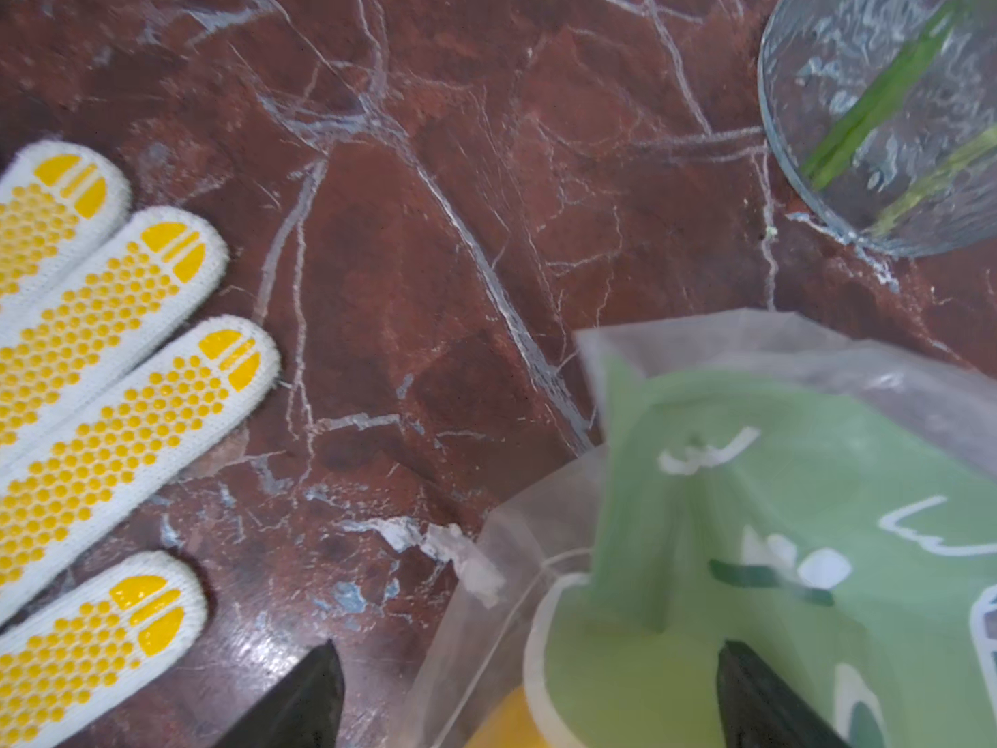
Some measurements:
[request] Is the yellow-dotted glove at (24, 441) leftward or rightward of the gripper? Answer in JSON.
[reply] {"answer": "left"}
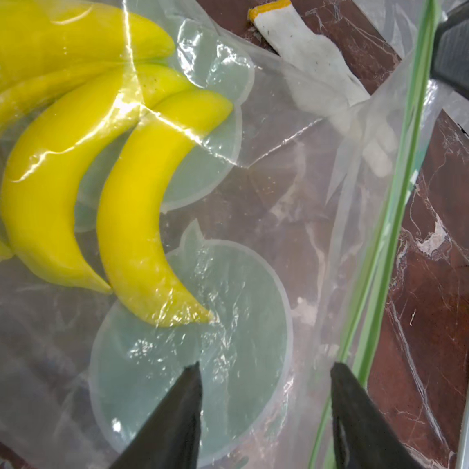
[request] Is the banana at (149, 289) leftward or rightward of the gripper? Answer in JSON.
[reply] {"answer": "left"}
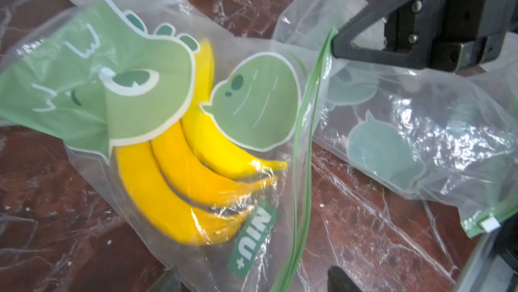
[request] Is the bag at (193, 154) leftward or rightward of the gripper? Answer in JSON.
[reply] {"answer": "left"}
